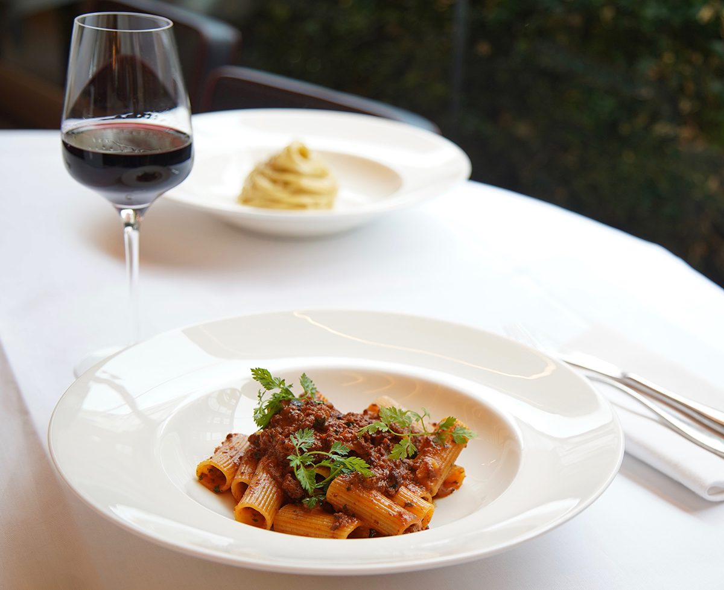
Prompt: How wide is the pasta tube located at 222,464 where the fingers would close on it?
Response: Approx. 1.5 cm

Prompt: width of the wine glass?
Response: Approx. 7.4 cm

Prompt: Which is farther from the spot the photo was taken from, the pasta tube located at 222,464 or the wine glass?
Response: The wine glass

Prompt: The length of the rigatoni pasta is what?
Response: Approx. 13.2 cm

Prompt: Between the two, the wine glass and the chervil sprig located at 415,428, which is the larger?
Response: The wine glass

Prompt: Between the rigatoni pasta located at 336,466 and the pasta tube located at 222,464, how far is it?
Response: Approx. 6.0 cm

